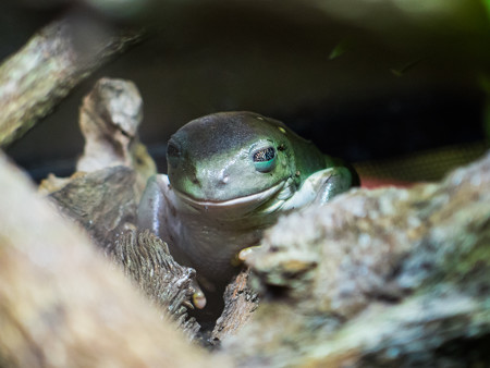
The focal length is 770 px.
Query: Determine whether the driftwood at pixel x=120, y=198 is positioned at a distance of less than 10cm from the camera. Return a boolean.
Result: false
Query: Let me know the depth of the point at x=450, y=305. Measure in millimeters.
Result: 121
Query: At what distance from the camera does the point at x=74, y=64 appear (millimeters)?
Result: 207
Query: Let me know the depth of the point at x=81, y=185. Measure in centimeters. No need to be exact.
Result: 20
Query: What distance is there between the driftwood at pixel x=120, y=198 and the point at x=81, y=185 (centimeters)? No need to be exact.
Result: 1
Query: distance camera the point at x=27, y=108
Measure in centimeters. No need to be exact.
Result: 20
